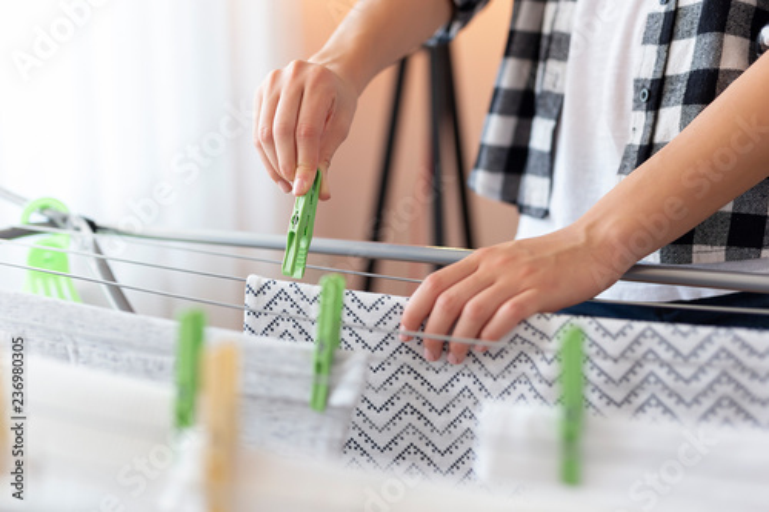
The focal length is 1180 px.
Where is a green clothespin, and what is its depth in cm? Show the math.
Location: (572, 405)
Edge pixels: (571, 485), (572, 326)
Size in the image = sqrt((572 - 571)**2 + (485 - 326)**2) = 159 px
Real size ~ 7.8 cm
Depth = focal length * real size / size in the image = 1180 * 7.8 / 159 = 57.9 cm
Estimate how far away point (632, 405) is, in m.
0.658
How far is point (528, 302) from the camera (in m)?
0.669
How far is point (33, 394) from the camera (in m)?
0.639
